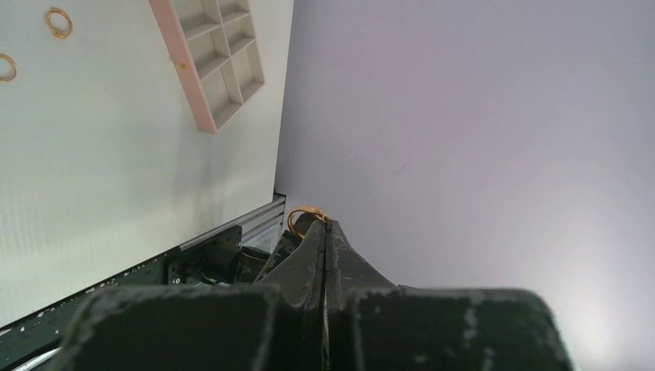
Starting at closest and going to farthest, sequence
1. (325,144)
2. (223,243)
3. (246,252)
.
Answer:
(246,252), (223,243), (325,144)

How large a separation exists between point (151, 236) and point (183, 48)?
0.26 meters

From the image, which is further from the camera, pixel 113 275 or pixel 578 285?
pixel 578 285

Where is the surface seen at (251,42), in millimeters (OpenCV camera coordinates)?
(-130, -240, 552)

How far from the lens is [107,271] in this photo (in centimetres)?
41.4

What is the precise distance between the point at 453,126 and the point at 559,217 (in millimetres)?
284

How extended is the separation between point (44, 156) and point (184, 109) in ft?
0.63

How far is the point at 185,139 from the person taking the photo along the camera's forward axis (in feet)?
1.62

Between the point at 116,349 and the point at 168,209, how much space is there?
1.676 ft

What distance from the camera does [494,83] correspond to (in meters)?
0.66

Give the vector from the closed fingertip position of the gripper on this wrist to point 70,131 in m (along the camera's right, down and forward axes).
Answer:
(-0.263, -0.074, 0.187)

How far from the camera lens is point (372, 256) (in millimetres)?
834

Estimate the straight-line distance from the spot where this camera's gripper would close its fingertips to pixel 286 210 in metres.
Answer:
0.75

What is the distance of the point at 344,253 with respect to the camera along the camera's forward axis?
3.94 inches

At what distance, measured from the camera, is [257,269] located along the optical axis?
529mm

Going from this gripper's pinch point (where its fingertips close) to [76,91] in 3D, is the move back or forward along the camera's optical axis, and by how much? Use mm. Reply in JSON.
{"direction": "forward", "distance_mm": 184}

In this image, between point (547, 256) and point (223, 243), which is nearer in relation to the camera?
point (223, 243)

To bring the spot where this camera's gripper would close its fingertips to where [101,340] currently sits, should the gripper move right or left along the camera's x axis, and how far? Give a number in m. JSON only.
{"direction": "left", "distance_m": 0.020}

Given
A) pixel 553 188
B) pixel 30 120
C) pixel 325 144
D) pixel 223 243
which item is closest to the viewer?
pixel 30 120

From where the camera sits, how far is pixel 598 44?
0.59 meters

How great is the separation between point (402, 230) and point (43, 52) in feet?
2.29

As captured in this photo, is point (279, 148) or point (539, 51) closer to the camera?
point (539, 51)

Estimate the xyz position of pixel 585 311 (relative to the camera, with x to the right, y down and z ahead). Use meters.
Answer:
(0.547, 0.266, 0.700)

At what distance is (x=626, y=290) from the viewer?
663mm

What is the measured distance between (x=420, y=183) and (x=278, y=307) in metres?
0.75

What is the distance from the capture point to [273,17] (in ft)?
2.12

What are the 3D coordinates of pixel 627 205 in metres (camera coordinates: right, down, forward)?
(0.573, 0.037, 0.631)
